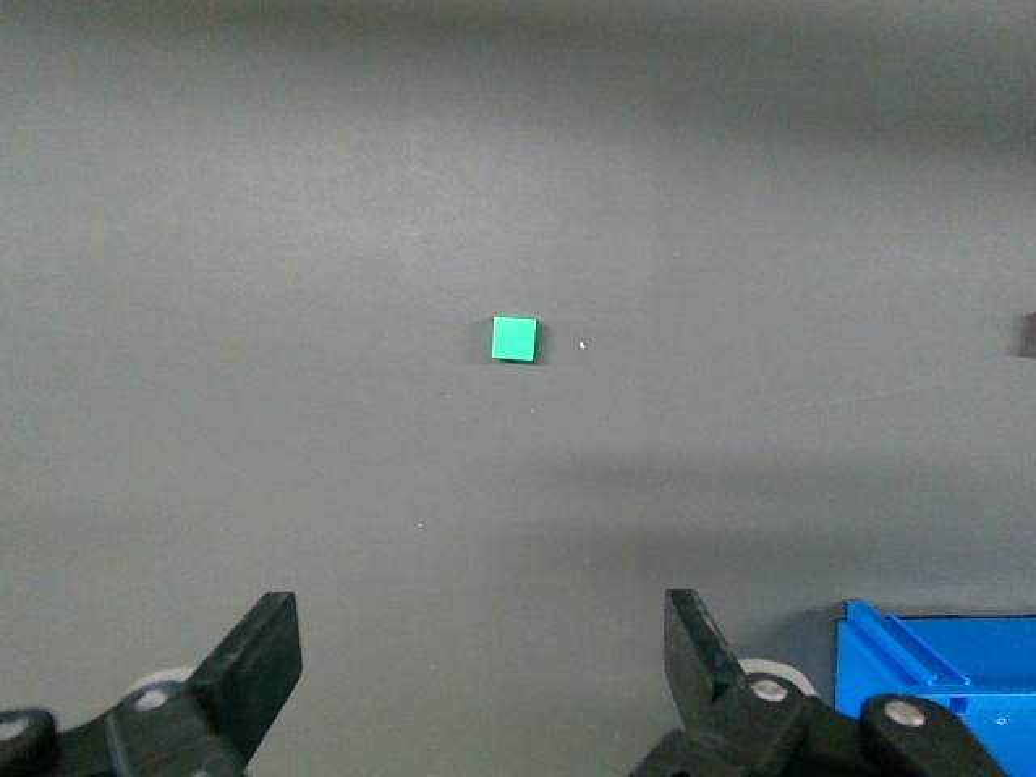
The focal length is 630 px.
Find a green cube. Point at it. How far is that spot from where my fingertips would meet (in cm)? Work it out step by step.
Where the fingertips would meet: at (483, 632), depth ≈ 16.4 cm
Green cube: at (512, 332), depth ≈ 54.9 cm
Ahead = object depth - fingertip depth = 54.9 - 16.4 = 38.5 cm
Right of the fingertips ≈ 0.1 cm
Down from the fingertips ≈ -11.7 cm
Total distance = √(ahead² + right² + down²) = √(38.5² + 0.1² + (-11.7)²) = 40.2 cm
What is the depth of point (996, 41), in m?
0.52
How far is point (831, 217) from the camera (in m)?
0.54
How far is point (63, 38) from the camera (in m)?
0.54
